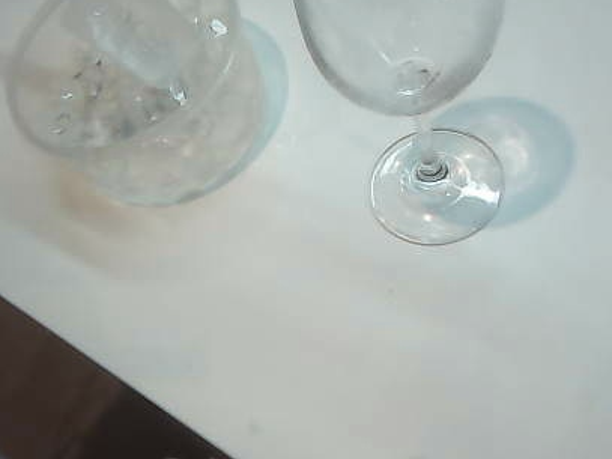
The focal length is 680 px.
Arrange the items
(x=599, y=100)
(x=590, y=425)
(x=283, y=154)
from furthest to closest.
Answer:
(x=283, y=154), (x=599, y=100), (x=590, y=425)

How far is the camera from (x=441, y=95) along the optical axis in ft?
0.895

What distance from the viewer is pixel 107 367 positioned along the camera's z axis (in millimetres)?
398

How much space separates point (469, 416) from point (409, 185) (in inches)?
5.03

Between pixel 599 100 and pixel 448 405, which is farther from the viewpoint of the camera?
pixel 599 100

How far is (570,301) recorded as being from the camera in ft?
1.141

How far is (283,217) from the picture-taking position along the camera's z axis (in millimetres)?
411

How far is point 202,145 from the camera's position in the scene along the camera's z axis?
408 mm

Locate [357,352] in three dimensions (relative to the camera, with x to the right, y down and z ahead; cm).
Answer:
(2.7, 6.5, 36.4)

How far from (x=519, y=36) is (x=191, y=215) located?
22.8 cm

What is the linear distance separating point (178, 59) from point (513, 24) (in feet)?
0.684

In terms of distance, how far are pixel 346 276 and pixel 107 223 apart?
6.59 inches

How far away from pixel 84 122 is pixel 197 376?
0.192m

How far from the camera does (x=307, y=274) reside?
39.1 cm

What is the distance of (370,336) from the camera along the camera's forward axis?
1.200 feet

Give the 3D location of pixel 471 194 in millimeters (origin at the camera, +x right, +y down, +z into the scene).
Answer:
(91, -19, 382)

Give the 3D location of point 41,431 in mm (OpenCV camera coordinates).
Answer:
(-154, 117, 392)

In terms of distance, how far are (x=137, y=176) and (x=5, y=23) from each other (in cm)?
25.3

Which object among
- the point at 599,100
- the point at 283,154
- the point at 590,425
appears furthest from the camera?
the point at 283,154

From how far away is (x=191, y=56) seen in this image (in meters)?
0.427

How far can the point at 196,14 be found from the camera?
42.9 cm

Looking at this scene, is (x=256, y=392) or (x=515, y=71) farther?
(x=515, y=71)

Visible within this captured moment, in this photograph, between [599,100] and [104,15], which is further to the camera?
[104,15]
